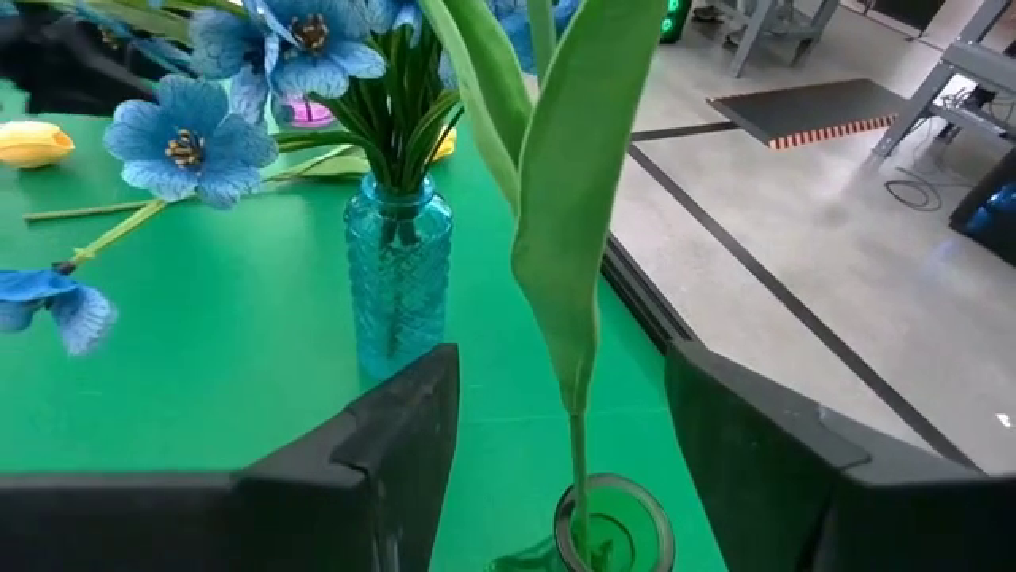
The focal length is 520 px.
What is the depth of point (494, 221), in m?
0.45
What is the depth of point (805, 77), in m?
3.06
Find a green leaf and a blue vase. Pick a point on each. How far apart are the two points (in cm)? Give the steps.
Green leaf: at (583, 116), depth ≈ 7.8 cm
Blue vase: at (397, 223), depth ≈ 25.8 cm
Gap across the image ≈ 6.5 cm
Depth gap = 25.8 - 7.8 = 18.0 cm
Straight-line distance = √(gap across the image² + depth gap²) = √(6.5² + 18.0²) = 19.1 cm
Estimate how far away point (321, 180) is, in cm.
46.1
